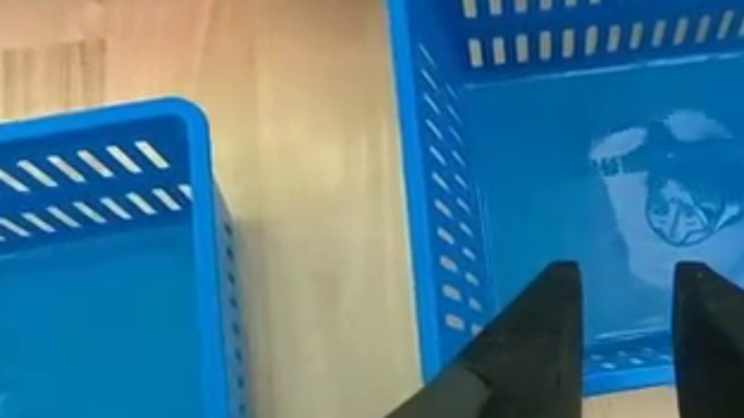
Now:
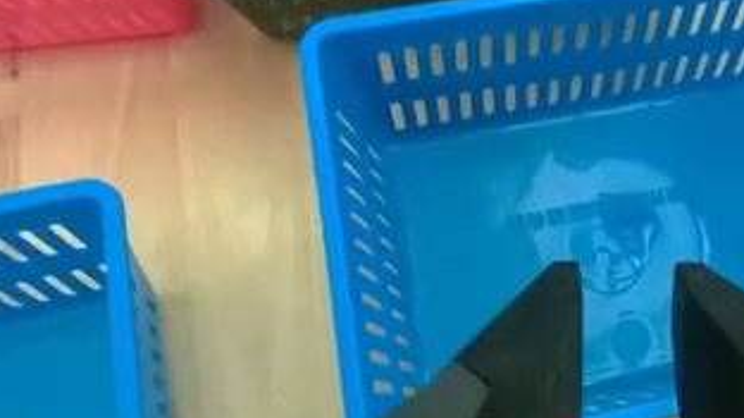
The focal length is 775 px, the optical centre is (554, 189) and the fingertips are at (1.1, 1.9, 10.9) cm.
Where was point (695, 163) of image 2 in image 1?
out of view
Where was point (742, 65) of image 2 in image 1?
out of view
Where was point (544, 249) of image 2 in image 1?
[617, 196]
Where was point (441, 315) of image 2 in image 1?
[508, 256]
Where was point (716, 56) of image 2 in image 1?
out of view
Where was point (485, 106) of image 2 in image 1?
[564, 47]
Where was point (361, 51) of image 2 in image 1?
out of view
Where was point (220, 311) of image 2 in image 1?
[296, 238]
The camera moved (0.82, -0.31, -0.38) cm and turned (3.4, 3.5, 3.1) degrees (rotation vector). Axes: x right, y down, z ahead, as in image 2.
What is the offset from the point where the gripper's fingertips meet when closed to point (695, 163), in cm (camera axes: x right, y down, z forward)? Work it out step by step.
Same point in image 1: out of view, so can't triangulate
Depth by eye ≈ 25.2 cm
Right of the camera = (x − centre x) × depth ÷ focal length = (695 − 554) × 25.2 ÷ 775 = 4.6 cm
Down from the camera = (y − centre y) × depth ÷ focal length = (163 − 189) × 25.2 ÷ 775 = -0.8 cm
From the fingertips = (right, down, depth) − fingertips = (4.6, -0.8, 25.2) − (1.1, 1.9, 10.9) = (3.5, -2.7, 14.3) cm
Between the fingers? no
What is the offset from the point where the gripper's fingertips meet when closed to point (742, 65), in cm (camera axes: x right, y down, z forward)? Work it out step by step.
Same point in image 1: out of view, so can't triangulate
Depth by eye ≈ 25.5 cm
Right of the camera = (x − centre x) × depth ÷ focal length = (742 − 554) × 25.5 ÷ 775 = 6.2 cm
Down from the camera = (y − centre y) × depth ÷ focal length = (65 − 189) × 25.5 ÷ 775 = -4.1 cm
From the fingertips = (right, down, depth) − fingertips = (6.2, -4.1, 25.5) − (1.1, 1.9, 10.9) = (5.1, -6.0, 14.6) cm
Between the fingers? no
